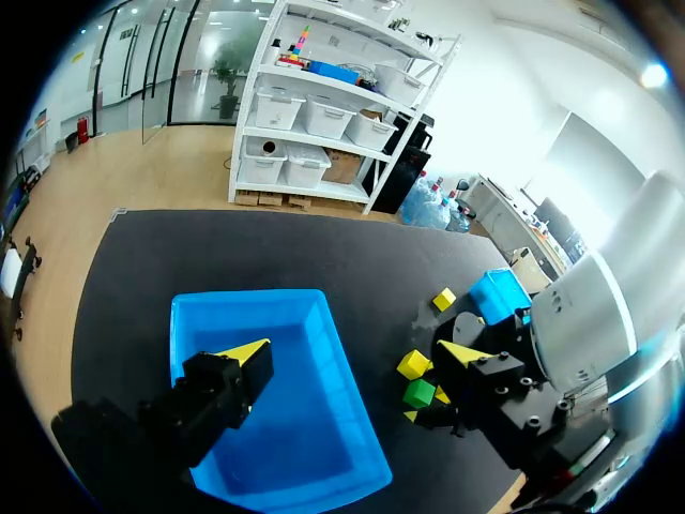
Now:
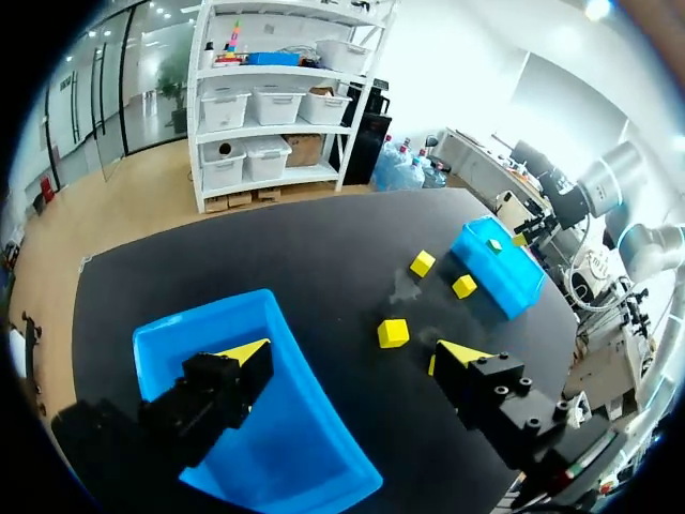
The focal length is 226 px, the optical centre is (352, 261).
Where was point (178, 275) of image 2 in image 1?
[217, 255]
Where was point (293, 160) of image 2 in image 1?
[330, 174]
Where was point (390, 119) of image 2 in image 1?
[429, 156]
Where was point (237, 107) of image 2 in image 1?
[289, 110]
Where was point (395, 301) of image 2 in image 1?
[416, 327]
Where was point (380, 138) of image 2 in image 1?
[415, 173]
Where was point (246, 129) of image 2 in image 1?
[293, 133]
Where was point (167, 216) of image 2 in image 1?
[195, 196]
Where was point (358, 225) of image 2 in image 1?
[392, 252]
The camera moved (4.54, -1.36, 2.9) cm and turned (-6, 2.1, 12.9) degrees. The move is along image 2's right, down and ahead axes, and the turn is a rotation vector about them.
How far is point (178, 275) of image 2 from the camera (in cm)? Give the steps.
Same point in image 1: (217, 255)
Lens distortion: too large to triangulate
Depth by eye: about 26.6 cm
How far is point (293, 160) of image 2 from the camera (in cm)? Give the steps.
Same point in image 1: (330, 174)
Lens distortion: too large to triangulate
Depth by eye: about 155.9 cm
